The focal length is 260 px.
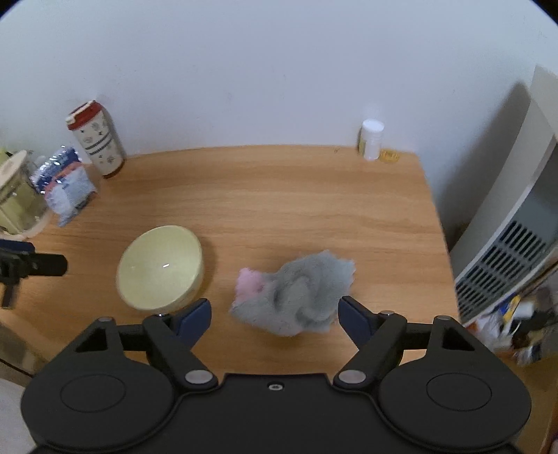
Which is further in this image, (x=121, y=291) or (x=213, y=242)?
(x=213, y=242)

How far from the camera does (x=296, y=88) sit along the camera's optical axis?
38.3cm

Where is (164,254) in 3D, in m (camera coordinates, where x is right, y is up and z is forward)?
(-0.134, -0.019, 0.310)

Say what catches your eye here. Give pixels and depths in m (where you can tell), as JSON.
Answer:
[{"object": "blue snack packet", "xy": [65, 185], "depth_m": 0.422}, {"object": "small white bottle", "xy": [371, 140], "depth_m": 0.400}, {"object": "glass jug", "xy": [16, 196]}, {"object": "white heater", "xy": [516, 224]}, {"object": "red-lidded tumbler", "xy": [96, 140], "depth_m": 0.428}]

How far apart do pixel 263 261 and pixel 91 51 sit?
52.2 cm

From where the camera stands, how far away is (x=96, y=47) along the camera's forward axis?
0.309 meters

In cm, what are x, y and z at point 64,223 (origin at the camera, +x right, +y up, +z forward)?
(-45.8, 3.4, 44.5)

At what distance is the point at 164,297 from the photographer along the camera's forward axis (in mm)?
283

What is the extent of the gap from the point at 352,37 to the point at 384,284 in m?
0.360

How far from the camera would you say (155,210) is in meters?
0.426

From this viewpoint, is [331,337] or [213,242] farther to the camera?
[213,242]

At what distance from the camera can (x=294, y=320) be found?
0.791ft

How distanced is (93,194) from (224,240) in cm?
35.8

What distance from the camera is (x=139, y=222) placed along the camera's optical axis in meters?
0.414

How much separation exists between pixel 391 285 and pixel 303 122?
1.036ft

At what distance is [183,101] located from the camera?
42.5cm

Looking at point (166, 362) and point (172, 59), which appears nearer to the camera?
point (166, 362)

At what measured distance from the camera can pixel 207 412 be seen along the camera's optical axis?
1.75 inches
